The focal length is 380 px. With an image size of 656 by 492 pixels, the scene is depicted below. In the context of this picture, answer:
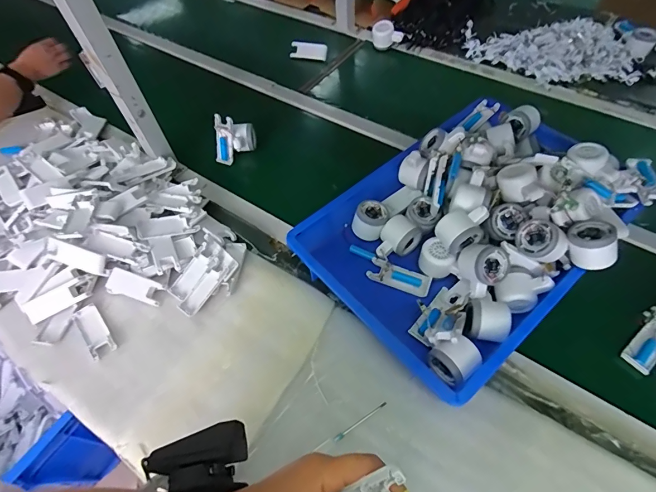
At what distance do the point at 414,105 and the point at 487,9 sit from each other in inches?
16.79

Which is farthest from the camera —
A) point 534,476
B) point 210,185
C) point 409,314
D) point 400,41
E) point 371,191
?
point 400,41

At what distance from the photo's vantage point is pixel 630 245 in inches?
27.16

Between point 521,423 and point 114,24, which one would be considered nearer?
point 521,423

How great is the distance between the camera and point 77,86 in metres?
1.004

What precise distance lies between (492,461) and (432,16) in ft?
3.722

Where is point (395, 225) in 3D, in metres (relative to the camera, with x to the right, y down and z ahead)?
(0.121, -0.038, 0.689)

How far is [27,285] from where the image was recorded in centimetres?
66.4

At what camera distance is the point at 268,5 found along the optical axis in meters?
1.264

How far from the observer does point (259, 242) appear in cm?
71.7

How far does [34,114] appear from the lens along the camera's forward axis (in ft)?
2.989

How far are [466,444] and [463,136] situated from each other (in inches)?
19.56

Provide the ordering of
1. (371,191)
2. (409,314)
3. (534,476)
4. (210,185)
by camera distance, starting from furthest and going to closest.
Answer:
(210,185) > (371,191) > (409,314) > (534,476)

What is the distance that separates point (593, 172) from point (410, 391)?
1.490ft

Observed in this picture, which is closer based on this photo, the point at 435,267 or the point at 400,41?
the point at 435,267

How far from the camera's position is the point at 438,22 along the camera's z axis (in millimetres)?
1106

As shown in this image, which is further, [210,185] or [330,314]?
[210,185]

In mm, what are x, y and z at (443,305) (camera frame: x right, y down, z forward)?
(184, 96, 614)

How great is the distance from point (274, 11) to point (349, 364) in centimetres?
119.6

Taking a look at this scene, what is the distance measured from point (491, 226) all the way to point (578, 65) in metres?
0.629

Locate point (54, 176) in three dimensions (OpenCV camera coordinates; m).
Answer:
(-0.524, -0.133, 0.737)

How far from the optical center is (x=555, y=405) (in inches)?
21.05

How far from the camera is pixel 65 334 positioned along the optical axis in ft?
2.059
